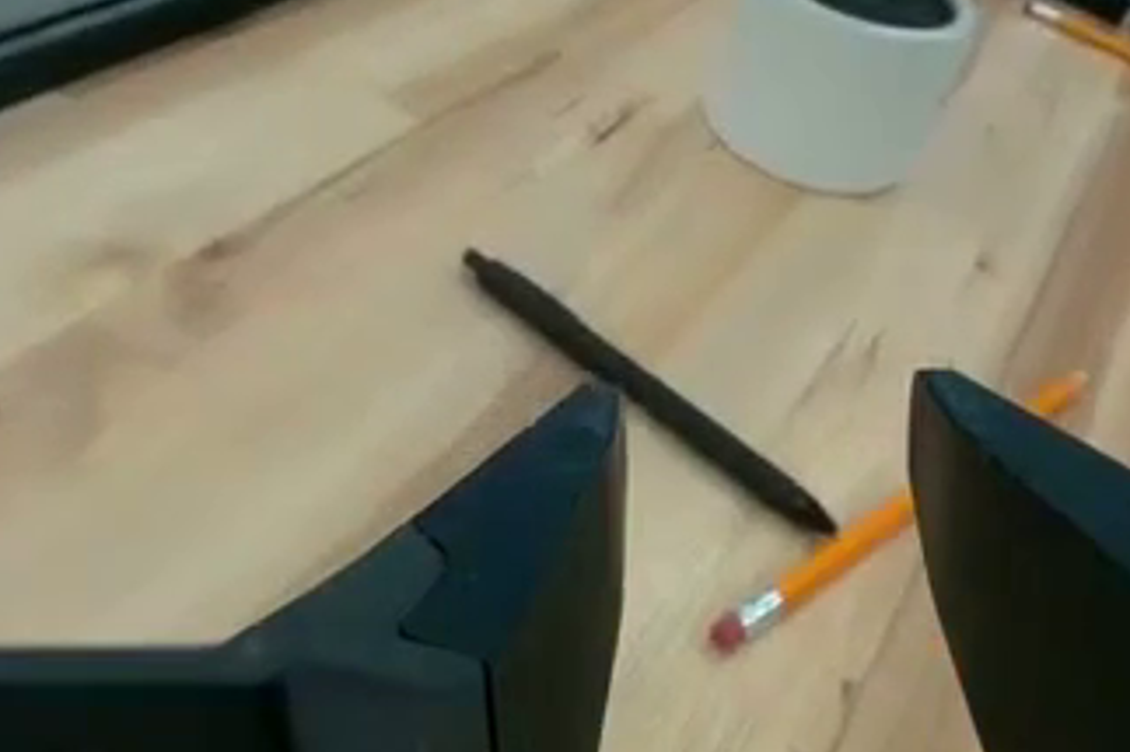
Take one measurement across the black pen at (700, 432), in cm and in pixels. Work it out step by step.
True span ≈ 14.4 cm
Opposite edges: (465, 255), (831, 531)
Span in the image = √((831 - 465)² + (531 - 255)²) = 458 px
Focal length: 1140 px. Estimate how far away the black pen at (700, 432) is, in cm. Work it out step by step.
Depth = focal length · true span / span in the image = 1140 · 14.4 / 458 = 35.8 cm
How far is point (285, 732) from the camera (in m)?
0.04
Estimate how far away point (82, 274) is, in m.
0.33
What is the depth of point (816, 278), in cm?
42.1
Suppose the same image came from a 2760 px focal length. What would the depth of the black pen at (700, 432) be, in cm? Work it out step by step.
Depth = focal length · true span / span in the image = 2760 · 14.4 / 458 = 86.8 cm
